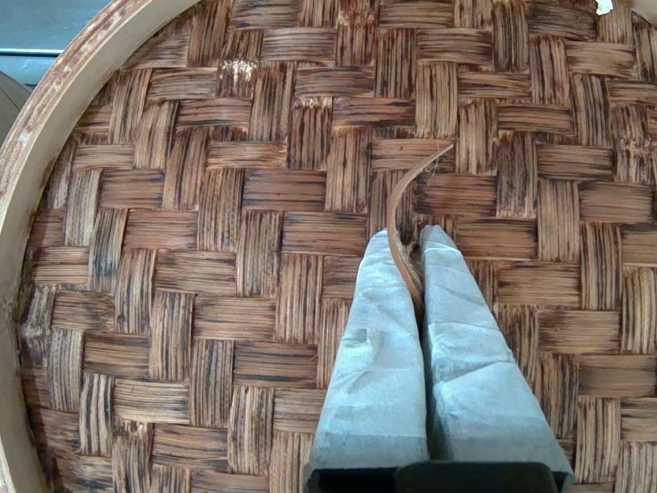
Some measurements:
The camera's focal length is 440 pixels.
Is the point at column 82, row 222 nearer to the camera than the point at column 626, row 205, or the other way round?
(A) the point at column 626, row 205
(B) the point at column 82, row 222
(A) the point at column 626, row 205
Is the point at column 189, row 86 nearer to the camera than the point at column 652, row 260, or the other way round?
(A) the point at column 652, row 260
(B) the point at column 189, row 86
(A) the point at column 652, row 260
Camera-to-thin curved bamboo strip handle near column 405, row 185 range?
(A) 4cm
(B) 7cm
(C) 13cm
(C) 13cm
